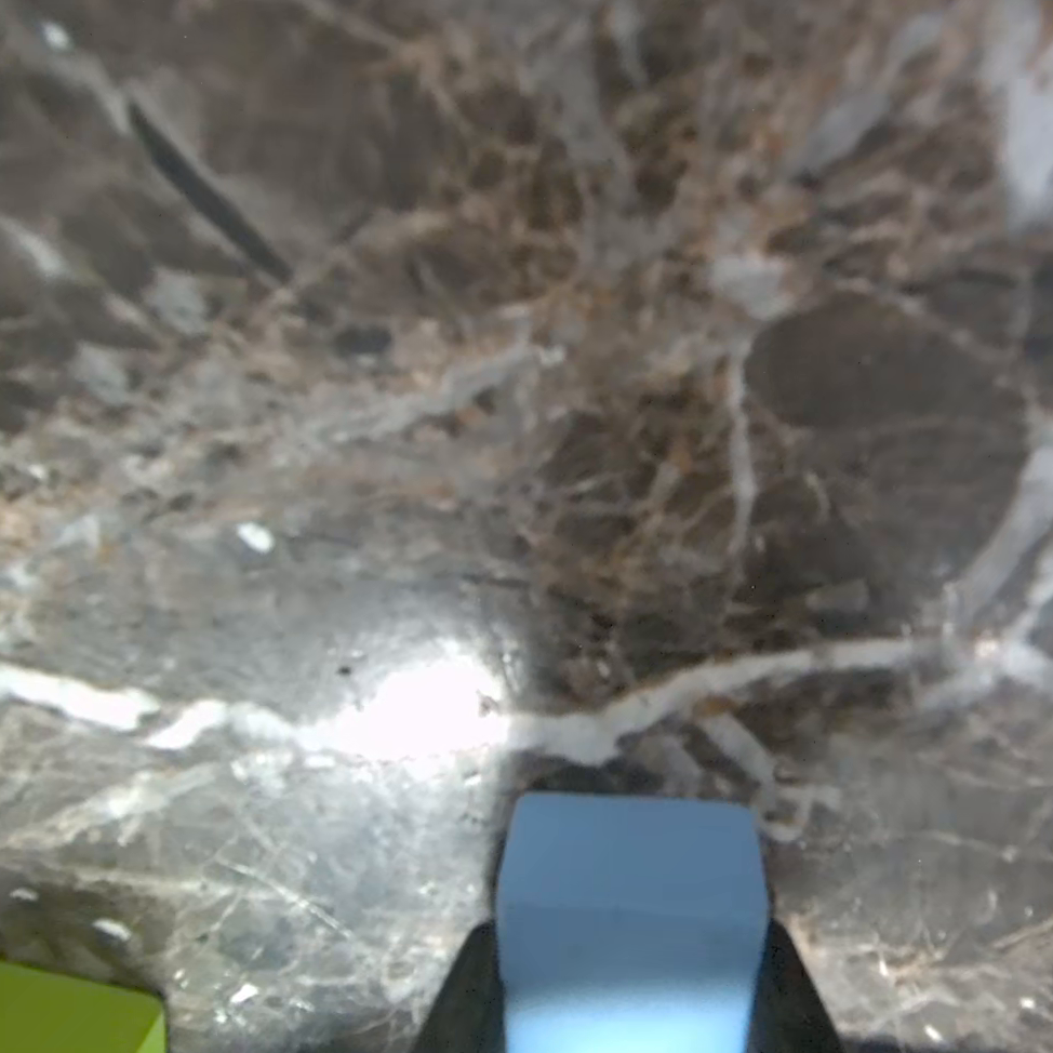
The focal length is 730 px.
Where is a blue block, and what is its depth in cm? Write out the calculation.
Location: (631, 882)
Opposite edges: (503, 981), (755, 981)
Apparent size = 755 - 503 = 252 px
Real size ≈ 2.7 cm
Depth = focal length * real size / apparent size = 730 * 2.7 / 252 = 7.8 cm
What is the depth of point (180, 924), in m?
0.10
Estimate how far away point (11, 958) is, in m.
0.11
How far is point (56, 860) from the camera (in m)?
0.10
